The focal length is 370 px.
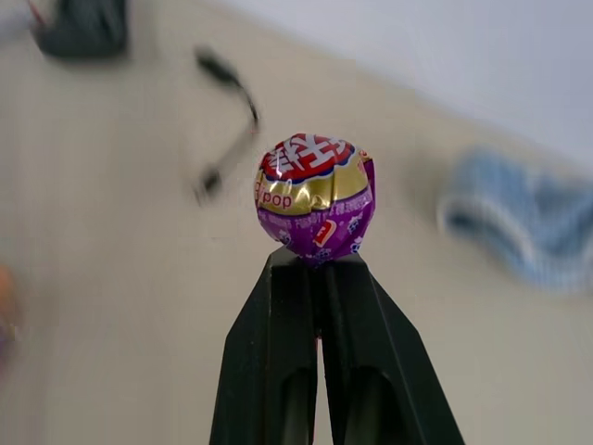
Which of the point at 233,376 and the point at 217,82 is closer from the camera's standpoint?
the point at 233,376

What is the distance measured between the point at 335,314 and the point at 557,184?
0.378 metres

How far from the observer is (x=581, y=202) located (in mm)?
344

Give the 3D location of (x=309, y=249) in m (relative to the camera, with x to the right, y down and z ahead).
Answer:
(0.004, 0.006, 0.074)

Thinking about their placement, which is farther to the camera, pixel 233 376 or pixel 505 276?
pixel 505 276

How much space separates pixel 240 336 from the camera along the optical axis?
65 millimetres

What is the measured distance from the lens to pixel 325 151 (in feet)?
0.247

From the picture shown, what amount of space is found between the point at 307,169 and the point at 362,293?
1.05 inches

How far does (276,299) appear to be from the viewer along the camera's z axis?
2.68 inches

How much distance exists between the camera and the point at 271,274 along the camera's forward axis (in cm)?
7.4

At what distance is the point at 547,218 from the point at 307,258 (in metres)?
0.350

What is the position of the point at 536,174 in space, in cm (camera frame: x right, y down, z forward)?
(23.4, -4.5, 34.4)

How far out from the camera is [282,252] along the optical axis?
8.1 cm

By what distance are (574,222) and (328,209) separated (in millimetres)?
373

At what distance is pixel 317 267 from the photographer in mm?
78

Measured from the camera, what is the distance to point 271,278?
0.073m

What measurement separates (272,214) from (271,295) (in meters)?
0.016

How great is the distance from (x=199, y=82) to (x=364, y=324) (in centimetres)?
43.4

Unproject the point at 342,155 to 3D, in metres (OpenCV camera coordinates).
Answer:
(0.010, -0.014, 0.075)

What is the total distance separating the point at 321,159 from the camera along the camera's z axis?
0.074 m
